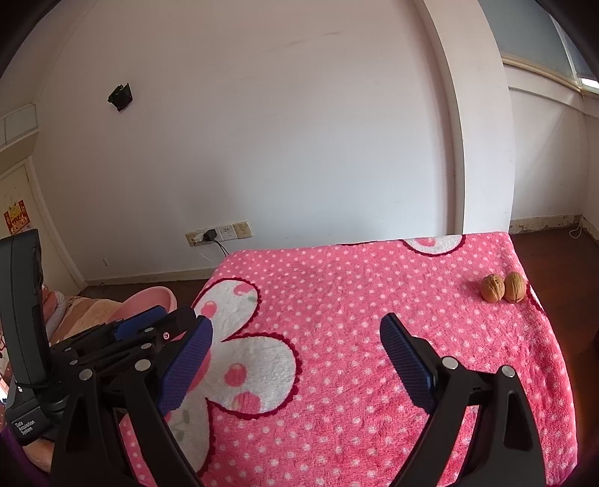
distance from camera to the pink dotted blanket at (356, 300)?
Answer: Estimated at 28.4 centimetres.
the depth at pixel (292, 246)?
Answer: Maybe 113.8 centimetres.
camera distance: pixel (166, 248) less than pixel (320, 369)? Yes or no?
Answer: no
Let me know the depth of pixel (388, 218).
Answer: Looks like 95.6 centimetres.
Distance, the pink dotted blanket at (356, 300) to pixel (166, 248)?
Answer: ~142.3 centimetres
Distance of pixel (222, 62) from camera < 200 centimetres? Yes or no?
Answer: yes
